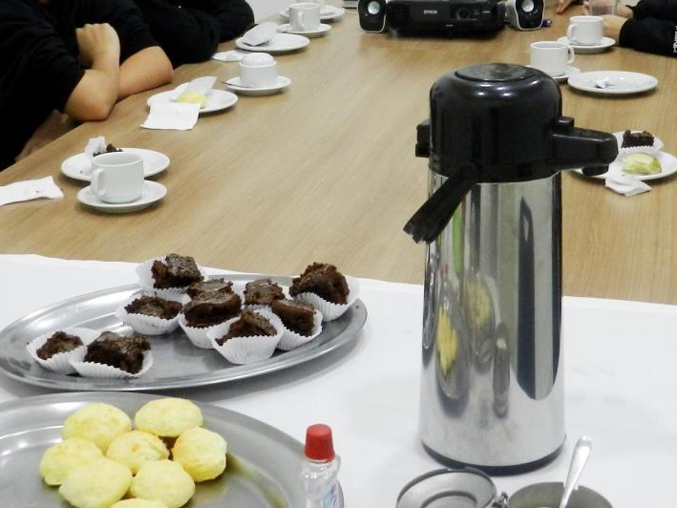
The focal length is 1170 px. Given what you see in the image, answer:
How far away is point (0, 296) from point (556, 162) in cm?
76

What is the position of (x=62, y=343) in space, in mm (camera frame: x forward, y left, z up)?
(1181, 274, -88)

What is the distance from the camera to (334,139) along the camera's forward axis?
2090 mm

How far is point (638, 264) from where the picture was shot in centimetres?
147

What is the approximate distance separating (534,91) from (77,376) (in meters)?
0.54

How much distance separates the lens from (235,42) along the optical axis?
9.79 feet

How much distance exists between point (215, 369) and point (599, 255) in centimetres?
57

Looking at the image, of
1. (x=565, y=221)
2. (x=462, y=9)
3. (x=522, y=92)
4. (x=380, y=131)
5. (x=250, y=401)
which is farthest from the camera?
(x=462, y=9)

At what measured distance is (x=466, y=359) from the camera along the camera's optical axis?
980 millimetres

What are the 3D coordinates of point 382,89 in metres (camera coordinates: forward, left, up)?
(2.46, -0.09, 0.35)

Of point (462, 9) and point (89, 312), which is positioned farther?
point (462, 9)

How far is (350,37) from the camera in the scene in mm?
3027

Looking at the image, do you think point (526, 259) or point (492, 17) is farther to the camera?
point (492, 17)

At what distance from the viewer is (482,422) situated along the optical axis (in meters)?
0.99

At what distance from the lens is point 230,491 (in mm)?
990

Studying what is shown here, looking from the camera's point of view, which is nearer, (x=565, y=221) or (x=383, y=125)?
(x=565, y=221)

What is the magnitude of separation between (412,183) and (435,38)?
1.26 meters

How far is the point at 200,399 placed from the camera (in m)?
1.14

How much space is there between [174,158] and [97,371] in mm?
876

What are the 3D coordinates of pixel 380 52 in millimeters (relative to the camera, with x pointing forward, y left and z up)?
(2843, -103, 494)

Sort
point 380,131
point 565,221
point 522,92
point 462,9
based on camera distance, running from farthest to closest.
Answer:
point 462,9 > point 380,131 > point 565,221 > point 522,92

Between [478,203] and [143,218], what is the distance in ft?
2.75

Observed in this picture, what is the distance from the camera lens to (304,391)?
3.82 ft
